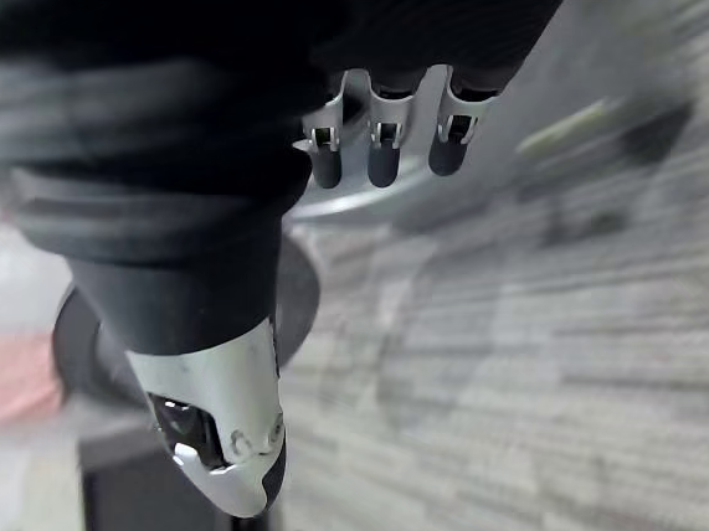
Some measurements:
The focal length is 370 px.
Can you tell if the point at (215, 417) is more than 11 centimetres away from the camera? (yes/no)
No

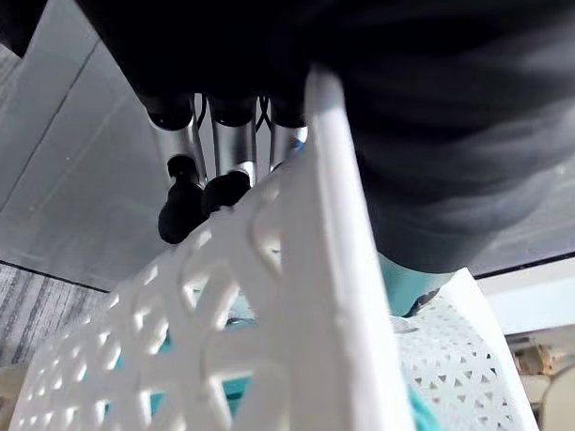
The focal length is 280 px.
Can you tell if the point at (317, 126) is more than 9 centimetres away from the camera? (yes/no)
No

